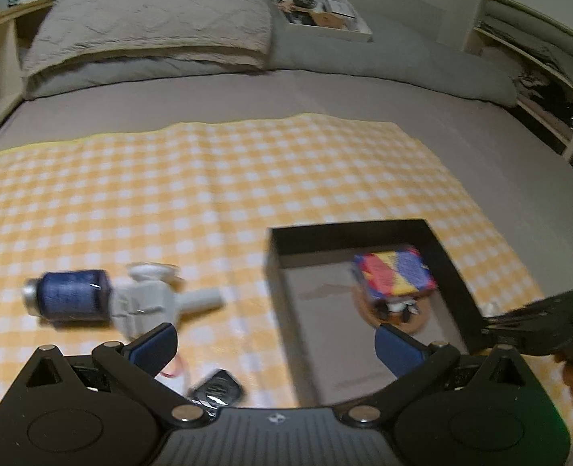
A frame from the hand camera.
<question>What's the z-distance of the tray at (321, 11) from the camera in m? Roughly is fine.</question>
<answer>0.85</answer>
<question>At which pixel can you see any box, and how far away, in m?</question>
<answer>(276, 284), 0.27 meters</answer>
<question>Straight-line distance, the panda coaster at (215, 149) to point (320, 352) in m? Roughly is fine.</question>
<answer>Panda coaster not found.</answer>
